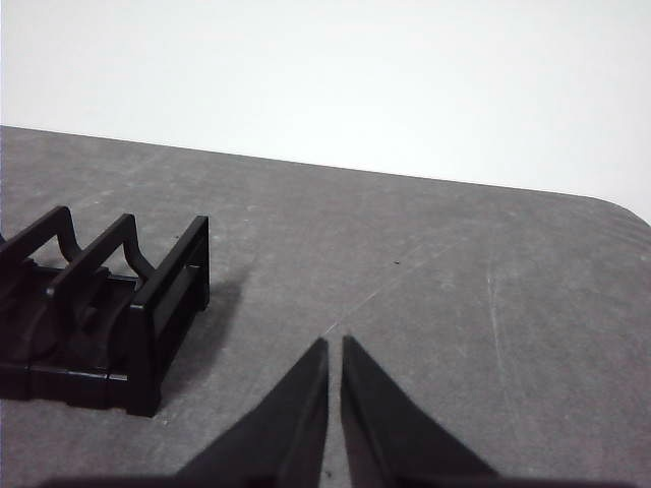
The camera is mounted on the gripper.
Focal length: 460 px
how much deeper in the frame is pixel (309, 286) than pixel (74, 353)
Answer:
The depth of pixel (309, 286) exceeds that of pixel (74, 353) by 0.154 metres.
distance from camera to pixel (336, 193)?
Answer:
Along the camera's viewing axis, pixel (336, 193) is 0.629 metres out.
Could you figure out which of pixel (490, 105) and pixel (174, 239) is farther away?
Answer:
Of pixel (490, 105) and pixel (174, 239), the one sitting further away is pixel (490, 105).
the depth at pixel (131, 162)?
Answer:
The depth of pixel (131, 162) is 0.642 metres.
What's the straight distance from pixel (74, 353) over to pixel (174, 239)?
Answer:
Measured point to point, pixel (74, 353) and pixel (174, 239) are 0.212 metres apart.
Distance between pixel (131, 162) and pixel (309, 286) please
Answer:
From pixel (131, 162) to pixel (309, 286) it is 0.376 metres.
Along the viewing direction, how far away is pixel (159, 207)?
Answer:
From the viewpoint of this photo, pixel (159, 207) is 0.524 metres away.
